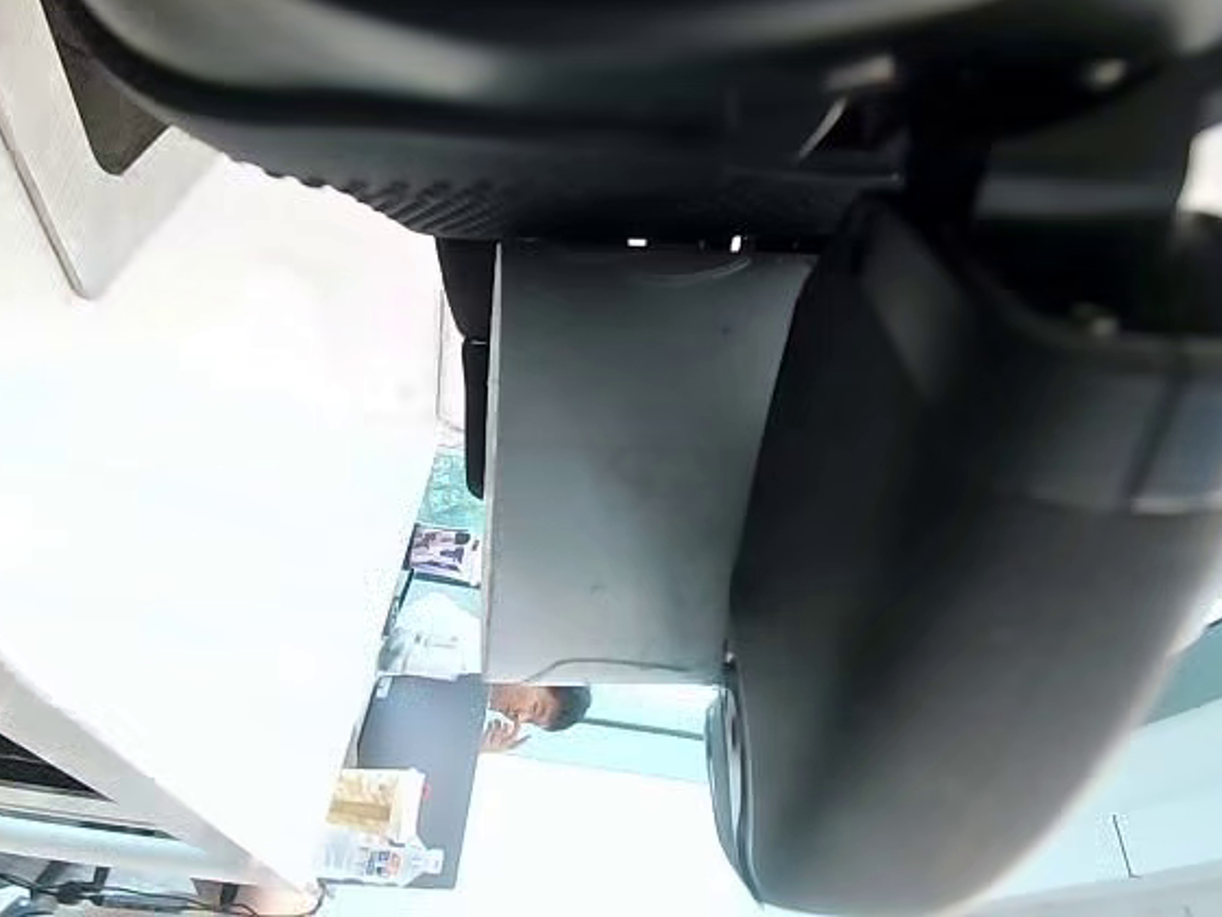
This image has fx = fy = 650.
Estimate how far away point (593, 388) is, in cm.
8.5
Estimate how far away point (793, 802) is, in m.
0.070
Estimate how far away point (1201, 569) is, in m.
0.045
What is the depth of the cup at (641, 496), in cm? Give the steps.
Real size: about 6.0 cm
Edges: (634, 680), (652, 251)
Size in pixels = sqrt((652 - 634)^2 + (680 - 251)^2) = 429 px
Depth = focal length * real size / size in pixels = 650 * 6.0 / 429 = 9.1 cm
